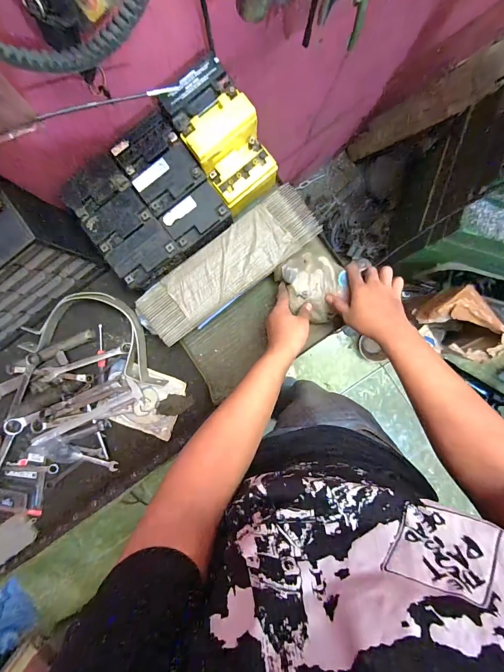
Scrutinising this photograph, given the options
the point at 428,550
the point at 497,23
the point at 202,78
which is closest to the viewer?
the point at 428,550

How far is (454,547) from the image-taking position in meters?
0.238

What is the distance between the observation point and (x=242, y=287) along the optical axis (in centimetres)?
56.0

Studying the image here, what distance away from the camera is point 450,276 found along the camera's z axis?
3.856 feet

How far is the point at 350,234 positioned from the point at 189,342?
3.059ft

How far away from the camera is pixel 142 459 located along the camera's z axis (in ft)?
2.100

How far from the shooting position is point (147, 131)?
0.517 metres

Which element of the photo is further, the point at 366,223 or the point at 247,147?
the point at 366,223

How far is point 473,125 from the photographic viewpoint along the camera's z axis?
34.12 inches

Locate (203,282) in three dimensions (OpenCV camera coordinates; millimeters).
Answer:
(-86, -96, 550)

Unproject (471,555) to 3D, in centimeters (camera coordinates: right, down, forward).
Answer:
(16.2, 16.2, 22.9)

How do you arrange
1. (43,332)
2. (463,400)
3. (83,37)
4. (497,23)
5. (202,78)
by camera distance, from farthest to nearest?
(497,23)
(43,332)
(202,78)
(463,400)
(83,37)

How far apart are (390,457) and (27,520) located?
72.2 centimetres

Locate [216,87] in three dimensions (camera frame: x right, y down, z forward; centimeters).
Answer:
(-5.6, -39.9, 49.8)

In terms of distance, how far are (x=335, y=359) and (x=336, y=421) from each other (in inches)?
34.07

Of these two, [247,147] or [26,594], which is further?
[26,594]

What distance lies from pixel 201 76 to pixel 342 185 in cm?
97.5

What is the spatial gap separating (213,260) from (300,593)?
46.6 cm

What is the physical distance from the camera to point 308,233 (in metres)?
0.547

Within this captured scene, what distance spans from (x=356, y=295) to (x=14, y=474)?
76.1 centimetres

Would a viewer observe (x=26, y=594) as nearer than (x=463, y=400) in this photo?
No

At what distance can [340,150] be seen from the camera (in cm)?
123.7

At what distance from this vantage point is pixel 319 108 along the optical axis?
883mm
